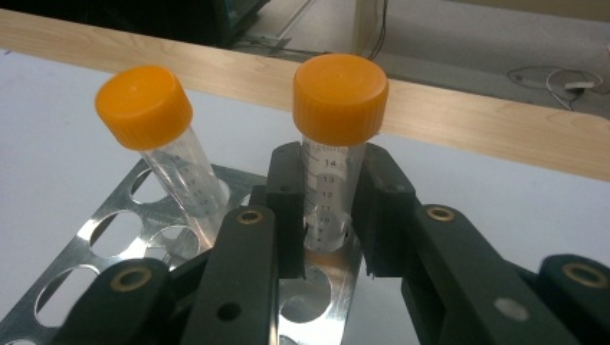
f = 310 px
If a strip of tape covers one side edge of the picture far enough to hide the orange-capped tube located at (x=340, y=99) but not the orange cap located at (x=143, y=105), which edge is it on: left or right? right
Which direction, as seen by the camera, would carry the orange-capped tube located at (x=340, y=99) toward the orange cap located at (x=143, y=105) rather than away from it: left or right? left
